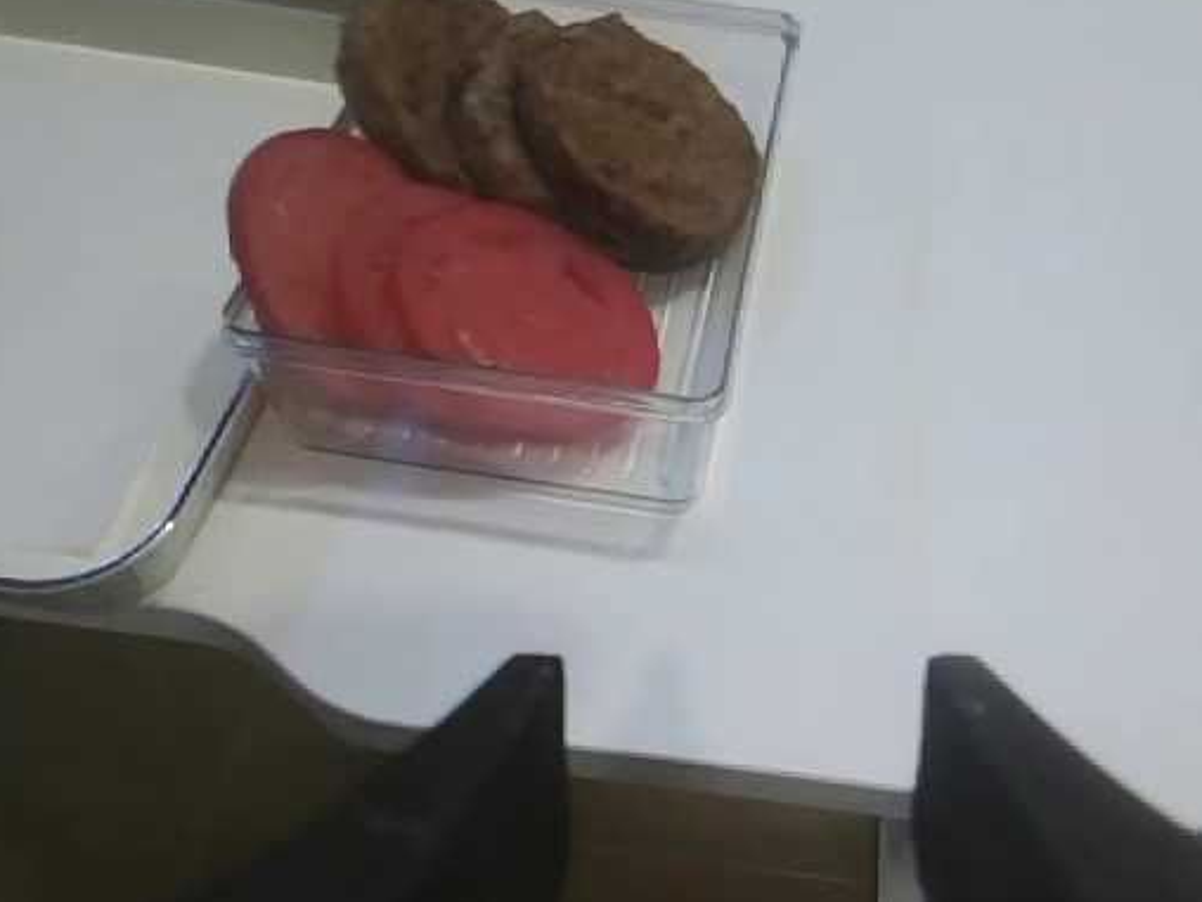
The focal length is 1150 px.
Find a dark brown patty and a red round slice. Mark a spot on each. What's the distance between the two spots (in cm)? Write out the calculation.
Dark brown patty: pixel (644, 152), depth ~ 37.7 cm
Red round slice: pixel (498, 287), depth ~ 33.7 cm
Offset across the image ~ 6.4 cm
Depth offset = 37.7 - 33.7 = 4.0 cm
Total distance = sqrt(offset across the image**2 + depth offset**2) = sqrt(6.4**2 + 4.0**2) = 7.5 cm
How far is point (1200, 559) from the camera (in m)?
0.345
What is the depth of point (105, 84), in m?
0.430
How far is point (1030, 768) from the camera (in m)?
0.092
